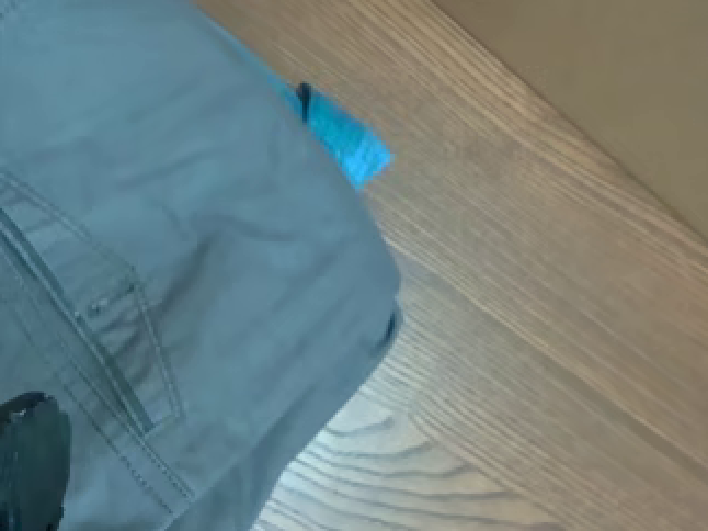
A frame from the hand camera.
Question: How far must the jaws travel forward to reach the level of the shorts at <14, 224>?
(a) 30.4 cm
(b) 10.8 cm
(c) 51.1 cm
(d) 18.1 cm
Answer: (d) 18.1 cm

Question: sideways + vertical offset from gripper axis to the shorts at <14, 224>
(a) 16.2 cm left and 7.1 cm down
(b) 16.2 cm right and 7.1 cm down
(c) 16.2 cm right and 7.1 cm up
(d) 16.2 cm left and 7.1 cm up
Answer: (a) 16.2 cm left and 7.1 cm down

